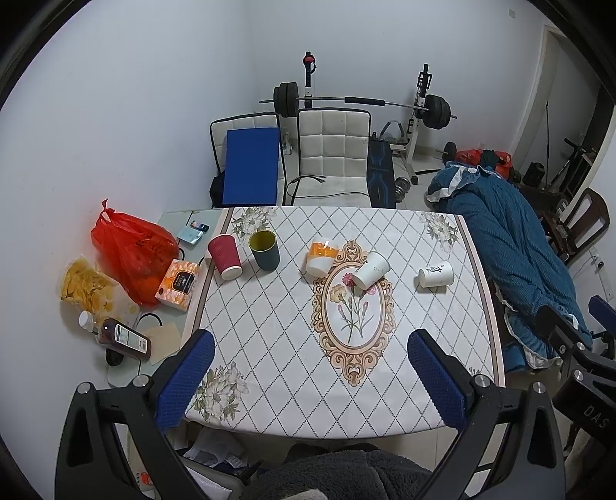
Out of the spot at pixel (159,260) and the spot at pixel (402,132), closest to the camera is the spot at pixel (159,260).
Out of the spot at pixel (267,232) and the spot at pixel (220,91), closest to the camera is the spot at pixel (267,232).
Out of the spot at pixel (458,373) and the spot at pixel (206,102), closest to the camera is the spot at pixel (458,373).
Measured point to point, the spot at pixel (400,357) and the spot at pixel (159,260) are seventy-one centimetres apart.
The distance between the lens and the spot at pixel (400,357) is fifty-one centimetres.
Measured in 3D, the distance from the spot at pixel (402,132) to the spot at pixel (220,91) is one hundred seventy-two centimetres.
